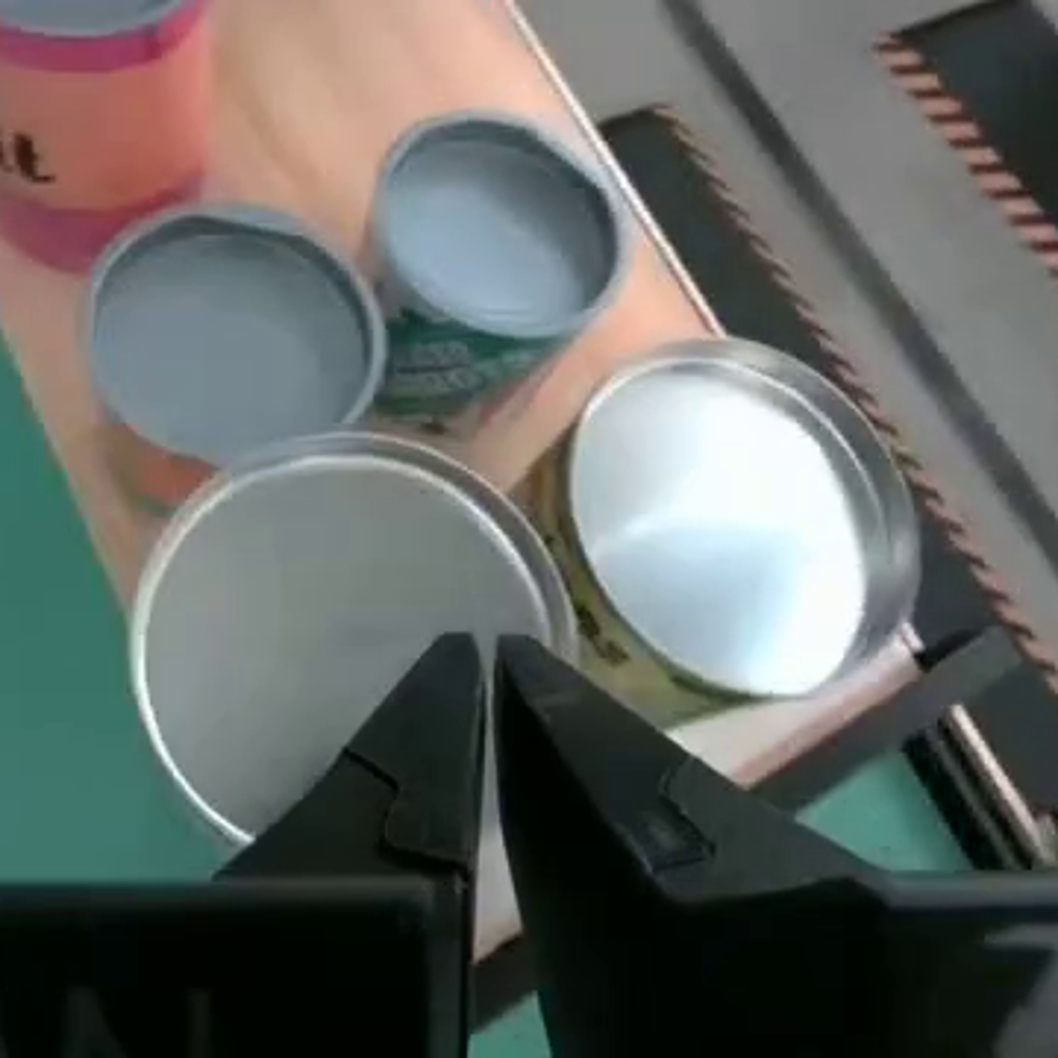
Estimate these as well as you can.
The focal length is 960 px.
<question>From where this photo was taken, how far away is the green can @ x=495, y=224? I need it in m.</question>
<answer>Roughly 0.235 m.</answer>
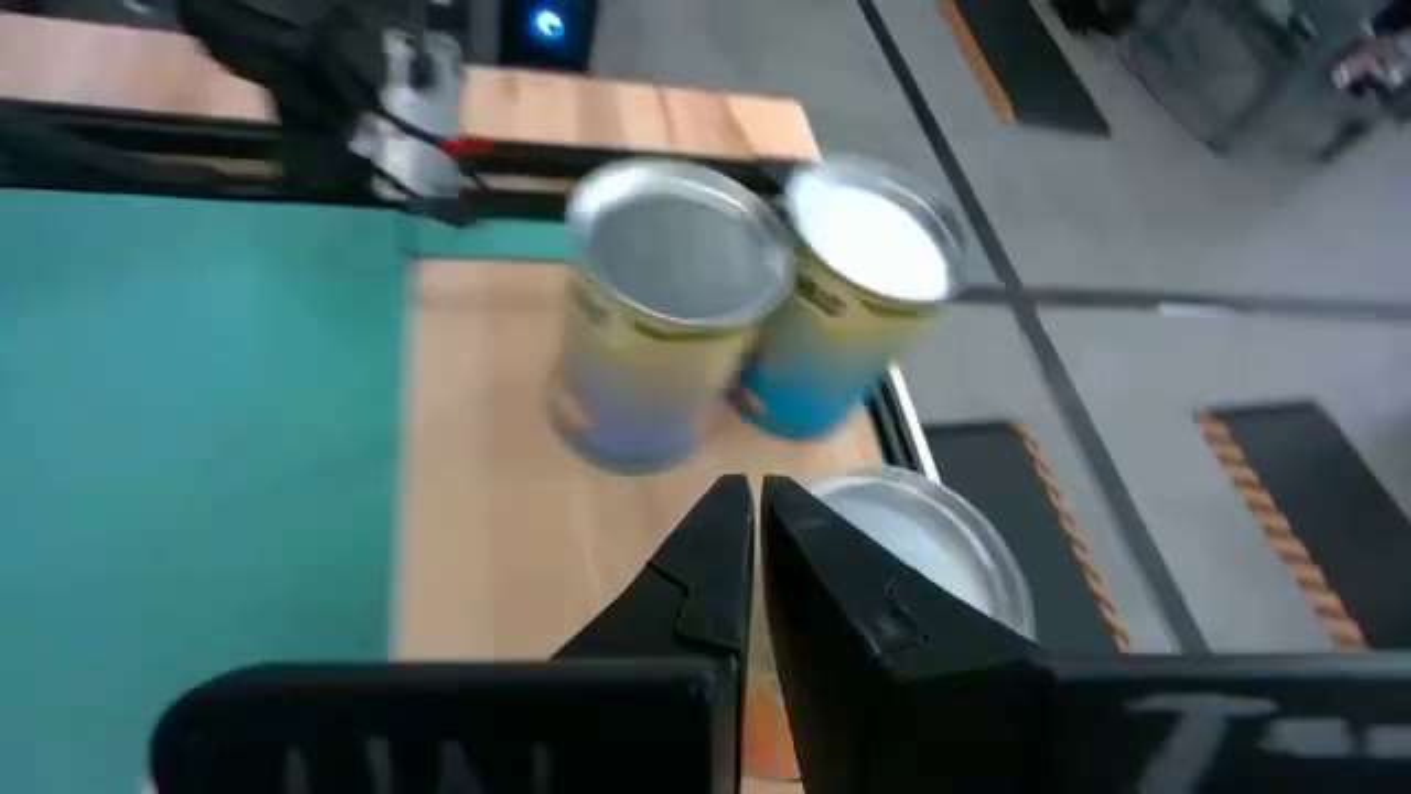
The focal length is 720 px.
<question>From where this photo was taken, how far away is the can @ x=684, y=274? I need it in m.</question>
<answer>Roughly 0.213 m.</answer>
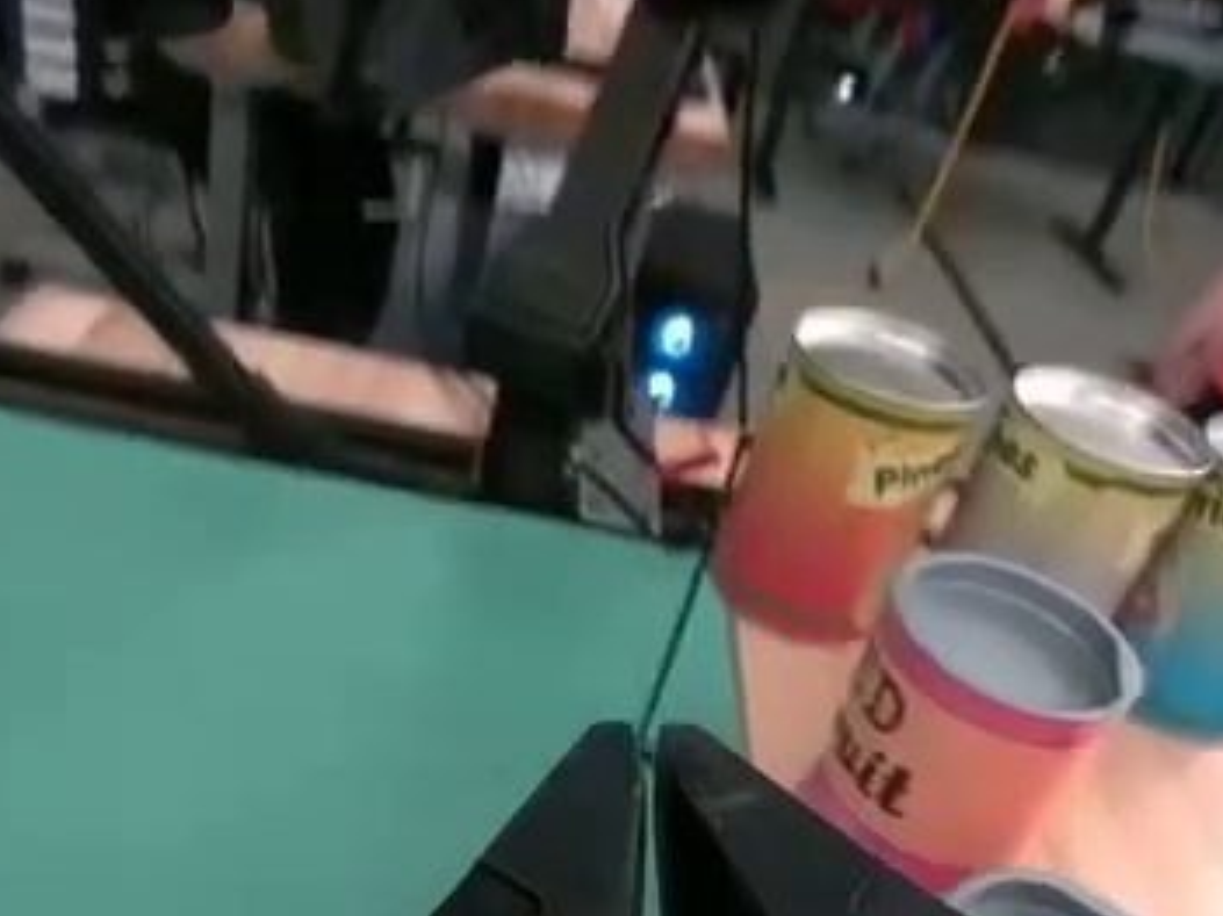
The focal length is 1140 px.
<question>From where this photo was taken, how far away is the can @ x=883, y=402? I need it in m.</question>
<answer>Roughly 0.346 m.</answer>
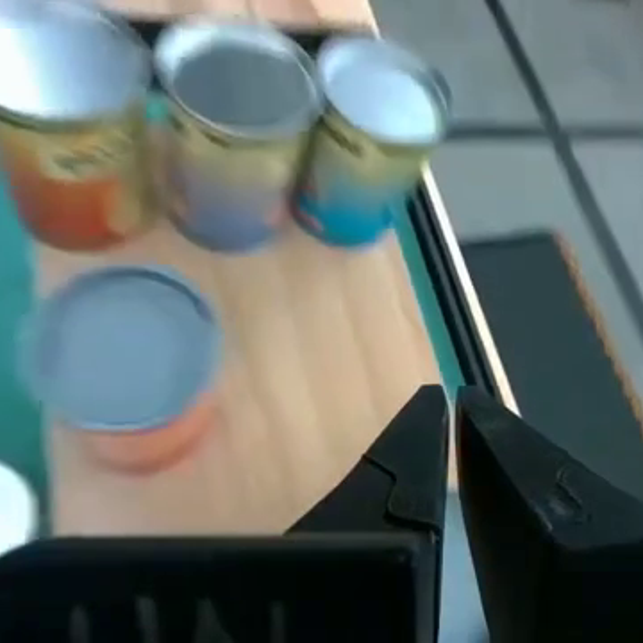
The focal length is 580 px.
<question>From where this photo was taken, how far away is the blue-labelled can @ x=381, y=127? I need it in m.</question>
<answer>Roughly 0.266 m.</answer>
